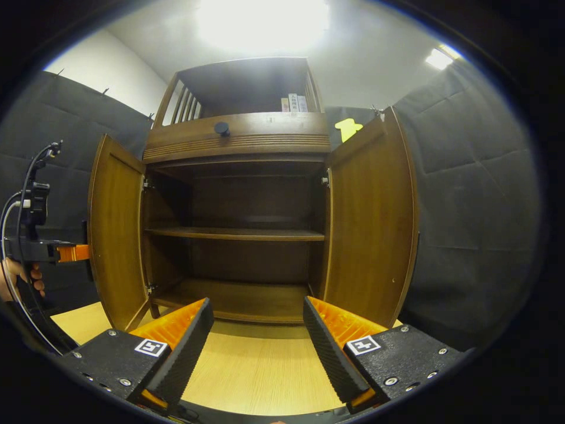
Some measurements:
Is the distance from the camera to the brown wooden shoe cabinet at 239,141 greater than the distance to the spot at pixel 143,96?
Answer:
No.
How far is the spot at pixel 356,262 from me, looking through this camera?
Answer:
32.3 cm.
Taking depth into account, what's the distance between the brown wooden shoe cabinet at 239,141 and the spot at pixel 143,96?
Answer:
161.8 cm.
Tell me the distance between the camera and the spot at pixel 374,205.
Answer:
27.6 cm.
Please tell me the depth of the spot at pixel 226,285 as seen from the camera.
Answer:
75.5 cm.
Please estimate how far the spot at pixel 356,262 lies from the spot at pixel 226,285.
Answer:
63.5 cm.
